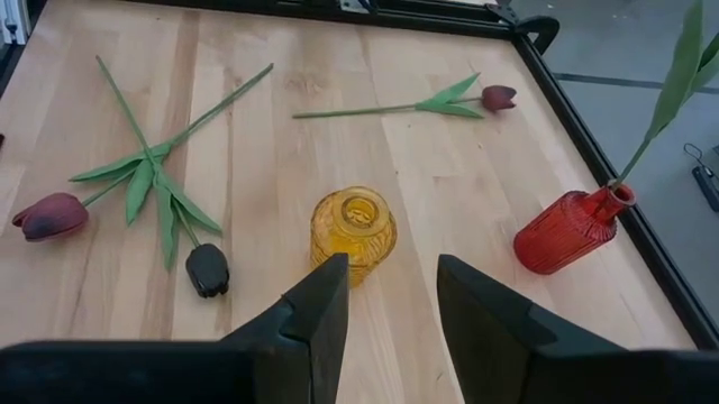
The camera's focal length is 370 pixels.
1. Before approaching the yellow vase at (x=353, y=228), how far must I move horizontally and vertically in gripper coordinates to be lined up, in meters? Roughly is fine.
left by 0.02, down by 0.06
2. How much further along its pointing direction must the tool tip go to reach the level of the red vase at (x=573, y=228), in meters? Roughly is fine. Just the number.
0.23
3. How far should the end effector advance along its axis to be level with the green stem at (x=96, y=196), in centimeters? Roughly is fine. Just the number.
23
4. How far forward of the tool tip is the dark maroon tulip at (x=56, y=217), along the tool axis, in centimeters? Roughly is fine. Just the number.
18
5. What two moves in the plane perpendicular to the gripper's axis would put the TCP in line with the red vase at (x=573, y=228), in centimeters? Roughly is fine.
right by 20, down by 9
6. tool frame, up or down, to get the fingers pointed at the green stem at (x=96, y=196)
down
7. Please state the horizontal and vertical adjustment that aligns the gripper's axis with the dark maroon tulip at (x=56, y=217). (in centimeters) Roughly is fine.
left by 26, down by 6
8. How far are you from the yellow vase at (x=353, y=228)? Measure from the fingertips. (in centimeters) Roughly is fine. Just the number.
17
